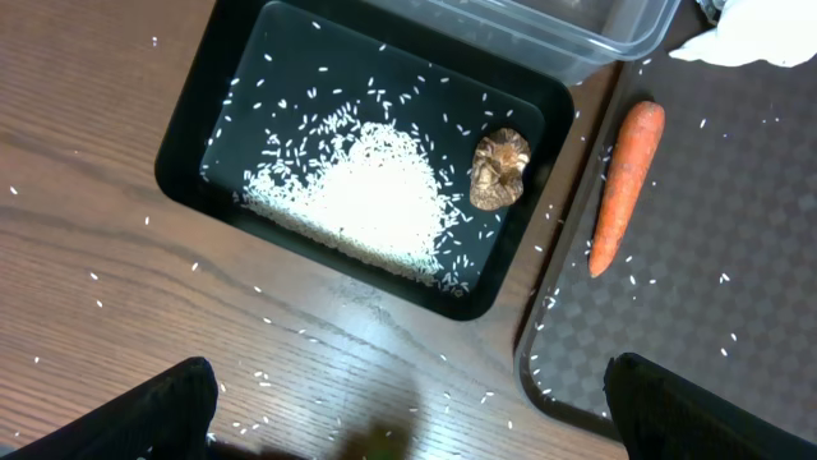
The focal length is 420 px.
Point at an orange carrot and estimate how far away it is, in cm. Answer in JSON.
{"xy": [642, 127], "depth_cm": 30.2}
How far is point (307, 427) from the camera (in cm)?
34.9
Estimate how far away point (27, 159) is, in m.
0.351
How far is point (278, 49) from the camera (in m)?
0.338
